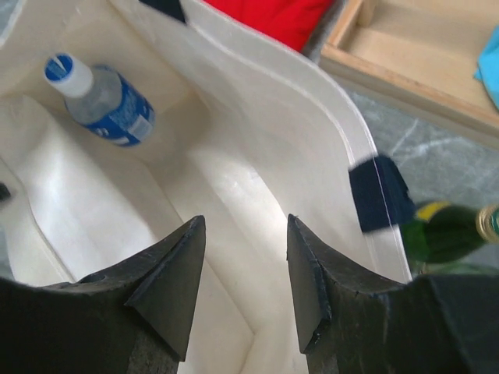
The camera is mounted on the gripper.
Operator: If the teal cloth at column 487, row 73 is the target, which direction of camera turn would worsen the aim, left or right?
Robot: Left
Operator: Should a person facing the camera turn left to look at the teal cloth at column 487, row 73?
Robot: Yes
